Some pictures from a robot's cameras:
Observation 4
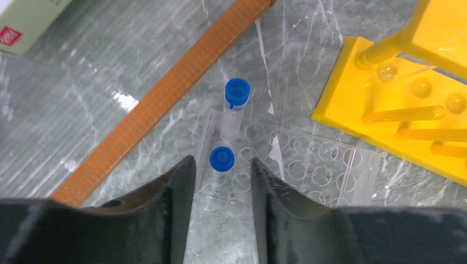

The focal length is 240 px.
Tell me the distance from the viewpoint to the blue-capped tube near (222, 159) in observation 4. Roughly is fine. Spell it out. twelve centimetres
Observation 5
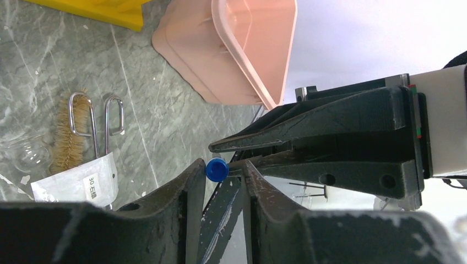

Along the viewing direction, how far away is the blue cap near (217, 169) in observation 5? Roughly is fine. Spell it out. fourteen centimetres
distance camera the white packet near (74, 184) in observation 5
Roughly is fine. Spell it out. twenty-four centimetres
